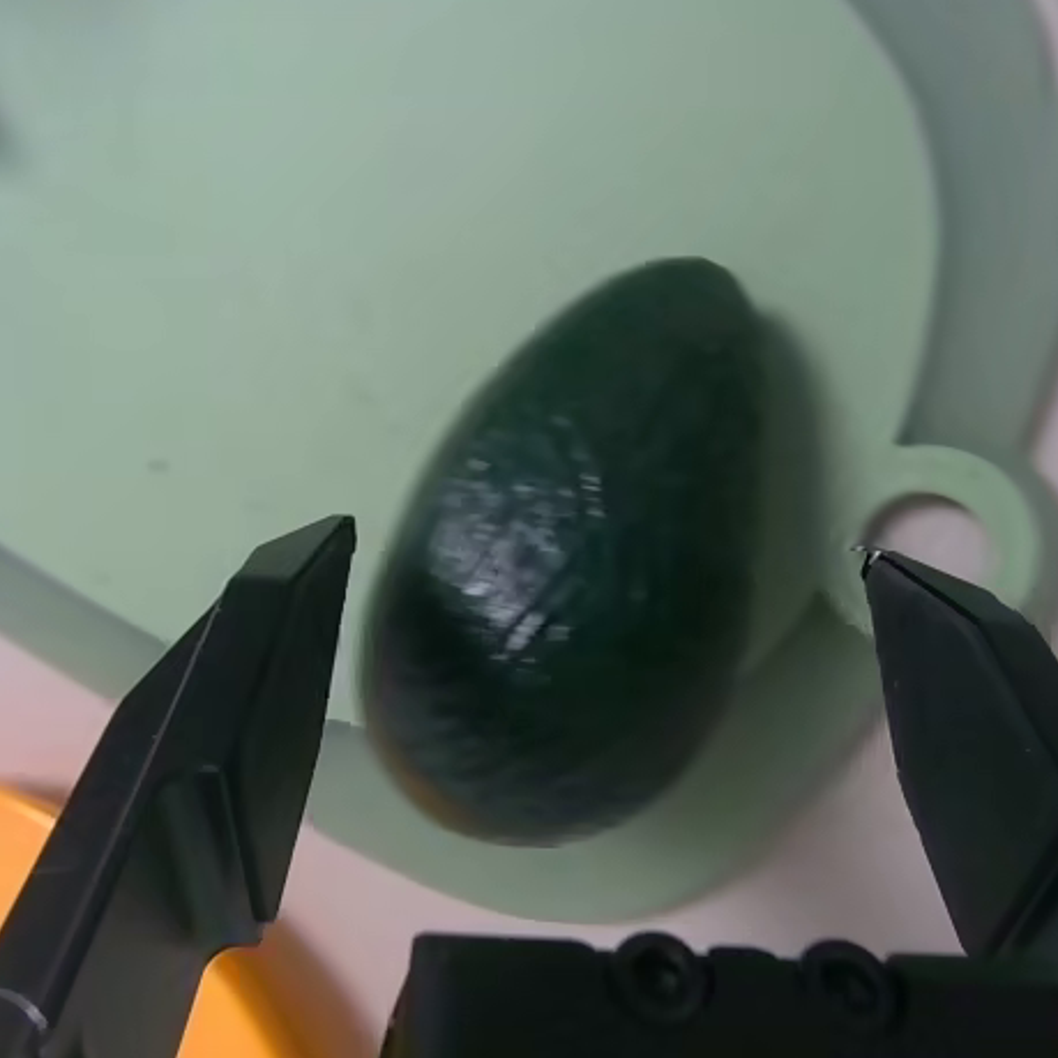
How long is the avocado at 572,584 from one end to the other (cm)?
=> 8.6
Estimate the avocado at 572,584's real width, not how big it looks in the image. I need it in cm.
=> 4.8
